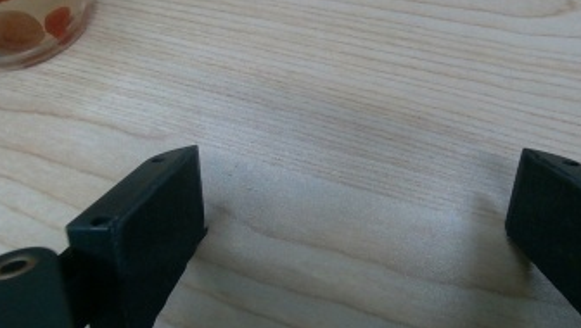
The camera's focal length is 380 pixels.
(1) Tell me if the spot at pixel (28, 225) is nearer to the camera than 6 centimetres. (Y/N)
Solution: N
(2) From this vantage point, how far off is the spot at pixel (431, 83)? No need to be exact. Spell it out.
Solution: twelve centimetres
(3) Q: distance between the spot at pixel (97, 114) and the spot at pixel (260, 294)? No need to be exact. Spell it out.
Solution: eight centimetres
